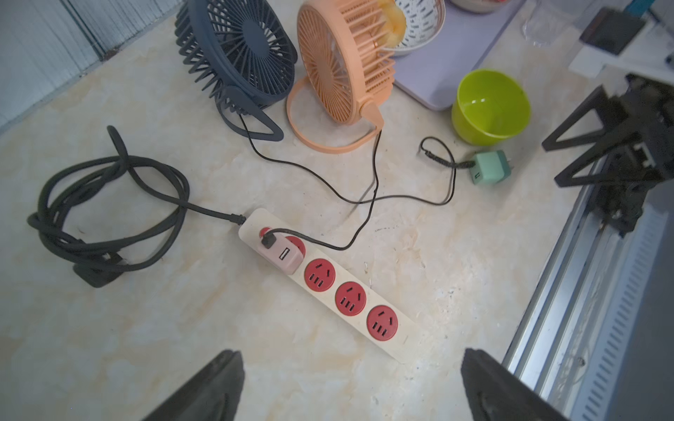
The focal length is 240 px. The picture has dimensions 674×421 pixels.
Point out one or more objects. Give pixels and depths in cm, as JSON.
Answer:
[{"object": "navy fan", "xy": [237, 54], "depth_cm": 25.8}]

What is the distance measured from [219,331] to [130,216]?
18.1cm

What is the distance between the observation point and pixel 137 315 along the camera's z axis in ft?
0.898

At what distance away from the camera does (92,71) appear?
0.345 meters

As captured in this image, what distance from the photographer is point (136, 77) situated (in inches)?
13.75

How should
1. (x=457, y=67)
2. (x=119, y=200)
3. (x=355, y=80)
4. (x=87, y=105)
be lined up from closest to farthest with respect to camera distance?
(x=355, y=80)
(x=119, y=200)
(x=87, y=105)
(x=457, y=67)

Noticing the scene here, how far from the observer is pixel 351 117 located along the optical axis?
289mm

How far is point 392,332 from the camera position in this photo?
0.267 metres

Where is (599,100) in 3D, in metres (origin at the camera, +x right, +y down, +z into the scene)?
(0.302, -0.136, 0.278)

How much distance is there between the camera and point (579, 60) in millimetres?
231

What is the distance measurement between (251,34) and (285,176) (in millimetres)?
158

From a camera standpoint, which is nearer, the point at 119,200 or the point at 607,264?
the point at 119,200

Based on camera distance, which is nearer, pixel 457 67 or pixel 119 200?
pixel 119 200

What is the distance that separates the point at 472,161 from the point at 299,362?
0.349 meters

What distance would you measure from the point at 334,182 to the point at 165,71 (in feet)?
1.004

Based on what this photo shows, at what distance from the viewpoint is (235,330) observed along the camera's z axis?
0.917 ft

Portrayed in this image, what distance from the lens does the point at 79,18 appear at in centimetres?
32.2

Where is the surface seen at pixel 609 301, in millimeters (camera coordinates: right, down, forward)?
(369, 103, 326)
